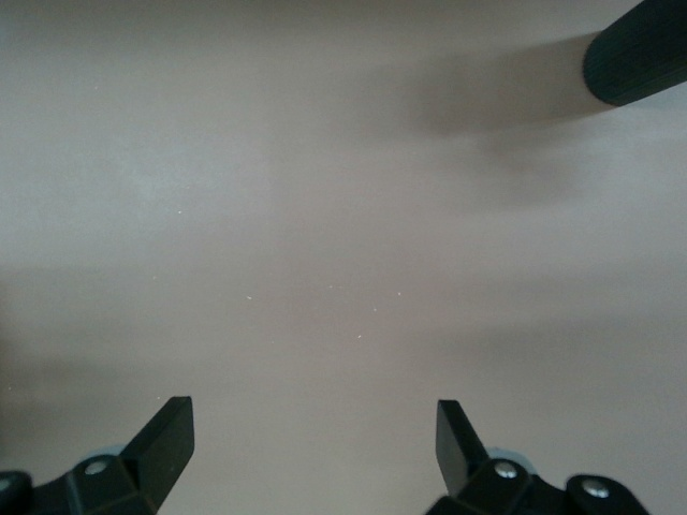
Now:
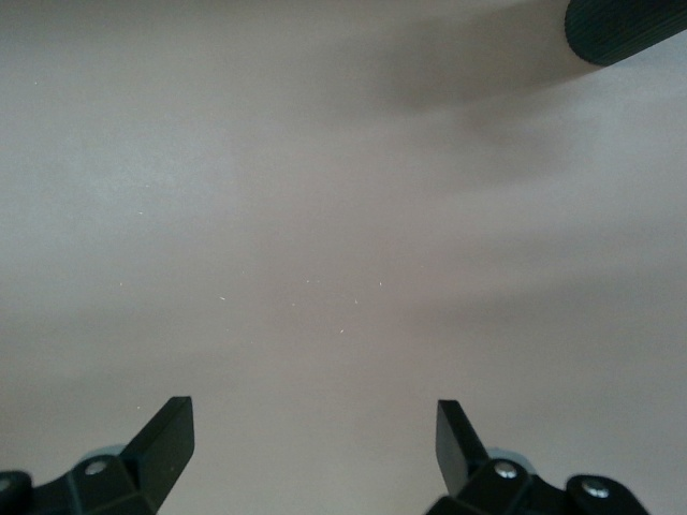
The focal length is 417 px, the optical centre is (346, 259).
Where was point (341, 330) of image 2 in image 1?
[359, 336]
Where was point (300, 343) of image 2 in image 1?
[318, 346]
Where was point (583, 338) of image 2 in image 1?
[588, 359]
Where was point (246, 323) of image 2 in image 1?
[269, 323]
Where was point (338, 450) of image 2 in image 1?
[347, 453]
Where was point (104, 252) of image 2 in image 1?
[141, 246]
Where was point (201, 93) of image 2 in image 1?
[246, 106]
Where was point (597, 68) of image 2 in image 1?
[611, 107]
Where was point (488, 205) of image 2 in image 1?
[505, 226]
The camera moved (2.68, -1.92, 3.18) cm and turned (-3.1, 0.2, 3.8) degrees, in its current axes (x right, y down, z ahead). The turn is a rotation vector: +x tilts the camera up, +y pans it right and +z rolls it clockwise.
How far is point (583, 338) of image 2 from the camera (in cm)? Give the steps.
In image 1: (588, 359)
Lens distortion: small
Without the rotation = (588, 359) rotated by (3.1, -0.2, -3.8) degrees = (589, 319)
Shift in y = 319 - 338 = -19 px
Pixels from centre = 319 - 259 = 60 px
Depth = (focal length * move down - pixels from centre * move ahead) / shift = (417 * (-1.92) - 60 * 3.18) / (-19) = (-800.64 - 190.8) / (-19) = -991.44 / (-19) = 52.2 cm
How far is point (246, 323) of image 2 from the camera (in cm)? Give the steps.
In image 1: (269, 323)
Lens distortion: small
Without the rotation = (269, 323) rotated by (3.1, -0.2, -3.8) degrees = (272, 305)
Shift in x = 272 - 246 = 26 px
Pixels from centre = 272 - 346 = -74 px
Depth = (focal length * move right - pixels from centre * move ahead) / shift = (417 * 2.68 - (-74) * 3.18) / 26 = (1117.56 - (-235.32)) / 26 = 1352.88 / 26 = 52.0 cm
